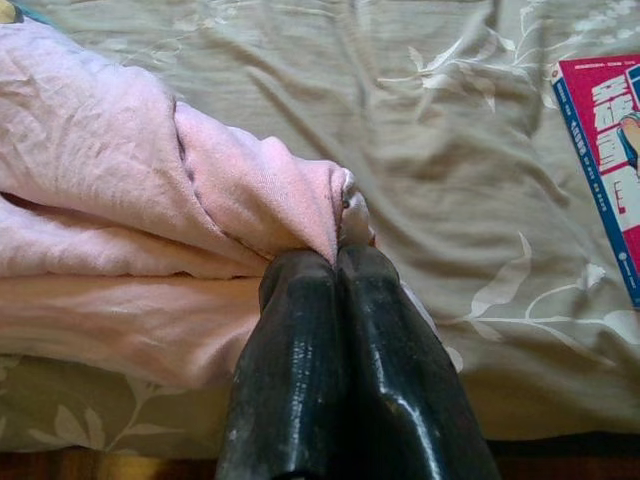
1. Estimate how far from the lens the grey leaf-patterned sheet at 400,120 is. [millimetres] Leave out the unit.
326
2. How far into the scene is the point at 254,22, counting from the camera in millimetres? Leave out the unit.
369
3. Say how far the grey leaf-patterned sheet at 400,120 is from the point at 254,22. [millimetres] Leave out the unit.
171
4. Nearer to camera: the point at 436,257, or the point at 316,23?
point at 436,257
